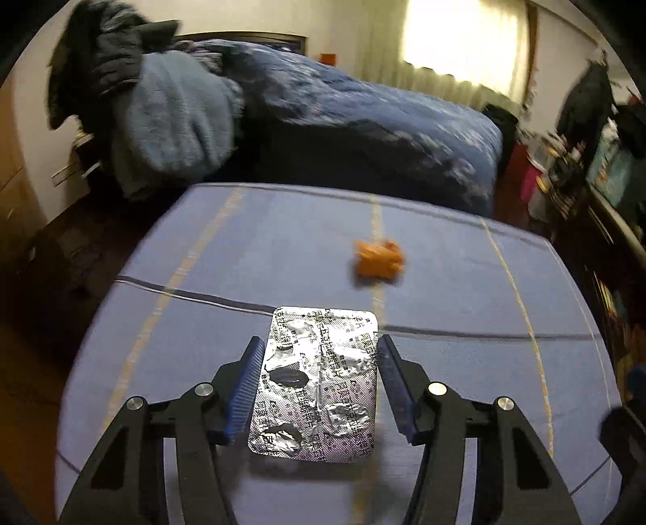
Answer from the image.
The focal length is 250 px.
**Question:** If someone dragged the foil blister pack to the crumpled orange wrapper, would that drag bring the object closer to the camera or farther from it?
**Answer:** farther

**Question:** if the fingers only open to 1 centimetre, is the crumpled orange wrapper narrow enough for them?
**Answer:** No

**Question:** Which way in the image, up or down, should the robot move the crumpled orange wrapper to put it at the foil blister pack?
**Answer:** down

